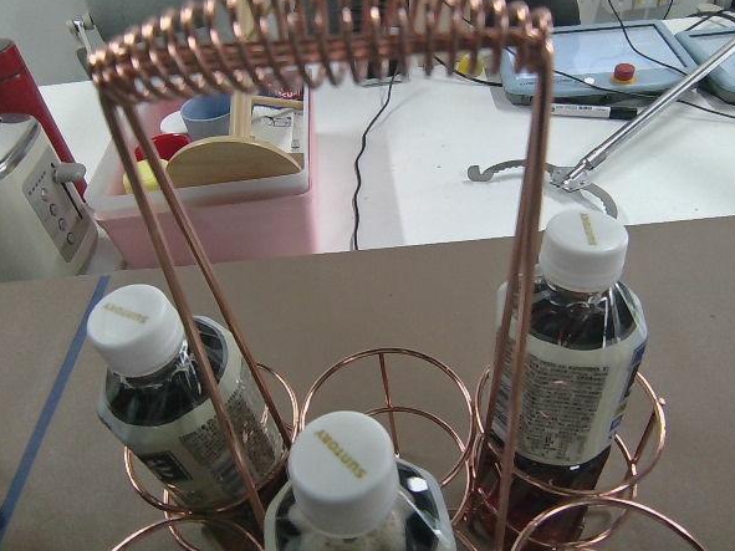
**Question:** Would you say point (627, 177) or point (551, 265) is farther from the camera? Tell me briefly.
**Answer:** Point (627, 177).

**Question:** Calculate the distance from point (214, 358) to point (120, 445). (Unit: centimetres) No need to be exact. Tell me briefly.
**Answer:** 24 centimetres

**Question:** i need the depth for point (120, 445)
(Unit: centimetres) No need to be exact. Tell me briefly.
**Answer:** 42 centimetres.

